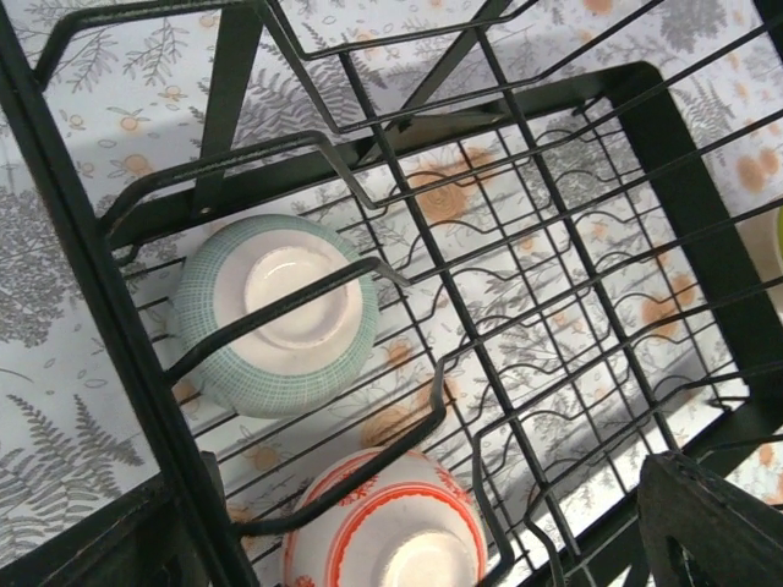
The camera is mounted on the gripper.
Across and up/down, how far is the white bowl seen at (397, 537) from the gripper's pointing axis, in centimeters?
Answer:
1.3 cm left, 13.2 cm down
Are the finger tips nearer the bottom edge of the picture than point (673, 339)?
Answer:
yes
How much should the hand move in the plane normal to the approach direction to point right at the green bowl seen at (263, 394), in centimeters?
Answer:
7.7 cm left, 7.8 cm down
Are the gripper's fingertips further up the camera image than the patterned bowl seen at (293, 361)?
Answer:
no
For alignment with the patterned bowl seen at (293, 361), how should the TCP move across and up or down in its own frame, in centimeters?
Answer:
6.3 cm left, 6.3 cm down
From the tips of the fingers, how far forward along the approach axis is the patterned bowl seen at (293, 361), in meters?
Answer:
about 0.139 m
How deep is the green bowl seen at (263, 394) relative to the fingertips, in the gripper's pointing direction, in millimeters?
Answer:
about 133 mm
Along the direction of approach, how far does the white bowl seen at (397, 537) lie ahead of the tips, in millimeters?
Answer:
about 99 mm
